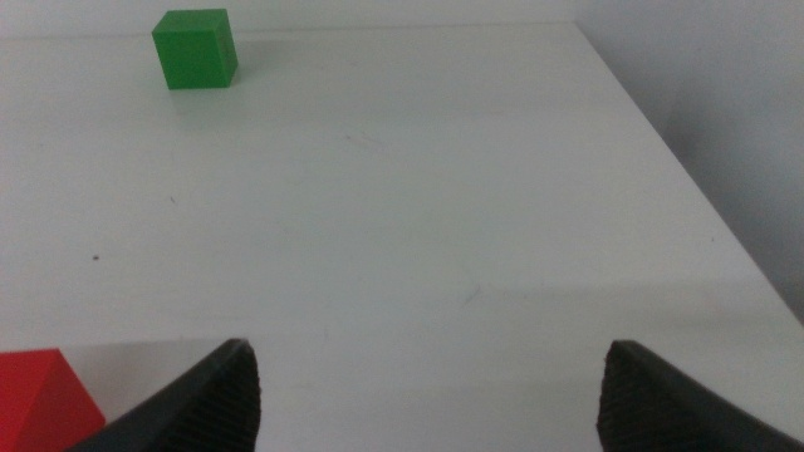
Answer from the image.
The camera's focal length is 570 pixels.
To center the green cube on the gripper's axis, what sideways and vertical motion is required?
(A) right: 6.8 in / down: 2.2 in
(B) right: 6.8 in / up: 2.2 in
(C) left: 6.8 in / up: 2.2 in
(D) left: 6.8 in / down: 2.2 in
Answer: (C) left: 6.8 in / up: 2.2 in
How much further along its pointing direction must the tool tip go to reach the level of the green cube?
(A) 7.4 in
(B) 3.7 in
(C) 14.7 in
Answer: (C) 14.7 in
